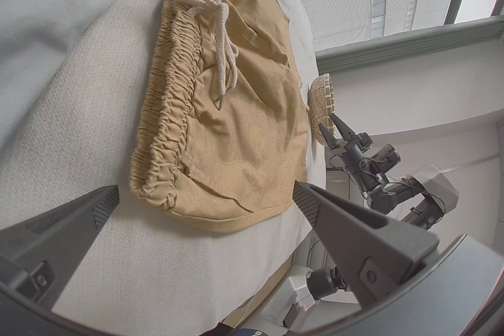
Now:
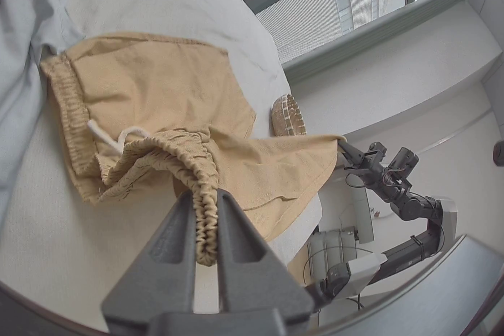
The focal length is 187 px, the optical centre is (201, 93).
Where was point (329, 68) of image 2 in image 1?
[356, 68]
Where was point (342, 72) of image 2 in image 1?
[368, 75]
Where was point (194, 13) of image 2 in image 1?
out of view
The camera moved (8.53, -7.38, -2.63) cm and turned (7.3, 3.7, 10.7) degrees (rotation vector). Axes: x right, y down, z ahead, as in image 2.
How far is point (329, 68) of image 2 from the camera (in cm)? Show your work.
Same point in image 1: (356, 68)
Lens distortion: too large to triangulate
Estimated depth ≈ 182.3 cm
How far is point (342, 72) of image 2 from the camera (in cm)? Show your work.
Same point in image 1: (368, 75)
Lens distortion: too large to triangulate
Estimated depth ≈ 172.5 cm
